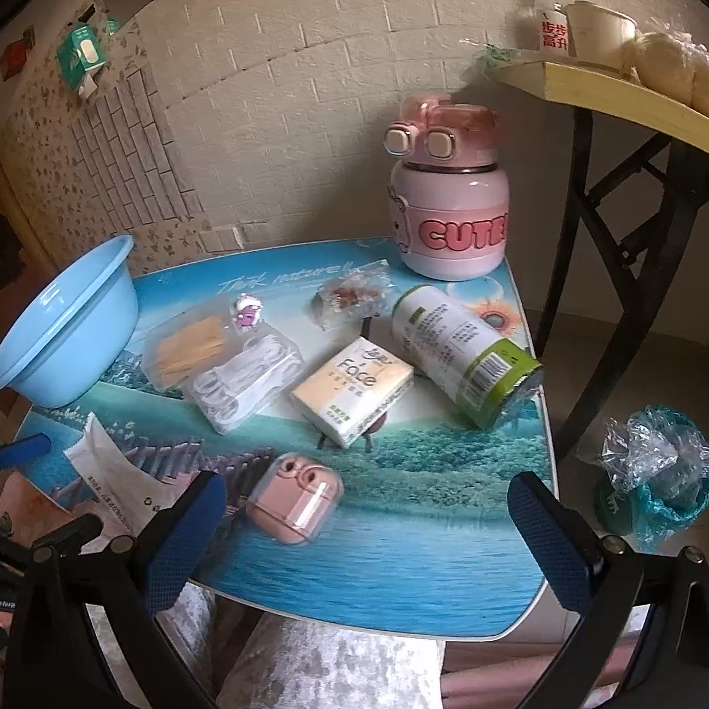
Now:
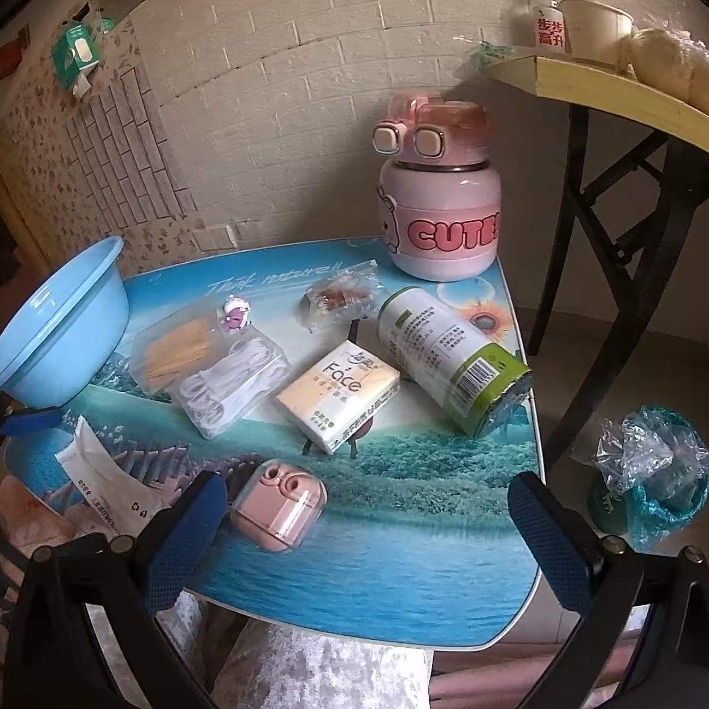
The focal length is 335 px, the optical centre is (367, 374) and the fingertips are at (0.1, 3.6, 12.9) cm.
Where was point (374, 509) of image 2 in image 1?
[390, 501]
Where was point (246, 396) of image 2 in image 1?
[259, 392]
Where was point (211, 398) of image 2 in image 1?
[225, 393]
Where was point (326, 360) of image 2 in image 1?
[341, 356]
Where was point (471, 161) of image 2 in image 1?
[480, 163]
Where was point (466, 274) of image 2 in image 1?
[476, 273]
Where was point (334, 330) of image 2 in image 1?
[347, 328]
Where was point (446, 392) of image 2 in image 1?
[459, 387]
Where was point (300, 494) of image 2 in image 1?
[317, 486]
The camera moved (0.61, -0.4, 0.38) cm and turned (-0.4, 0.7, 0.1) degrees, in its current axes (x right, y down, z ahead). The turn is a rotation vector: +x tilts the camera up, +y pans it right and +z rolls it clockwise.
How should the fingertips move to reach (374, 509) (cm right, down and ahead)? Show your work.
In image 1: (390, 501)
Lens distortion: small
Without the rotation = (390, 501) rotated by (0.4, -0.7, -0.1) degrees = (386, 498)
Shift in x = 386 - 374 = 12 px
Pixels from centre = 386 - 367 = 19 px
Depth = (focal length · move right - pixels from centre · move ahead) / shift = (335 · 0.61 - 19 · 0.38) / 12 = (204.35 - 7.22) / 12 = 197.13 / 12 = 16.4 cm
Right of the camera ≈ 0.4 cm
Down from the camera ≈ 7.0 cm
From the fingertips = (right, down, depth) - fingertips = (0.4, 7.0, 16.4) - (0.1, 3.6, 12.9) = (0.3, 3.4, 3.5) cm
Is that point where the fingertips would close? no
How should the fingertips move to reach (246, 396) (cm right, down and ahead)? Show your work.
In image 1: (259, 392)
Lens distortion: too large to triangulate
Depth ≈ 20.6 cm
Right of the camera ≈ -7.8 cm
Down from the camera ≈ 1.4 cm
From the fingertips = (right, down, depth) - fingertips = (-7.8, 1.4, 20.6) - (0.1, 3.6, 12.9) = (-7.9, -2.2, 7.7) cm
Is that point where the fingertips would close? no
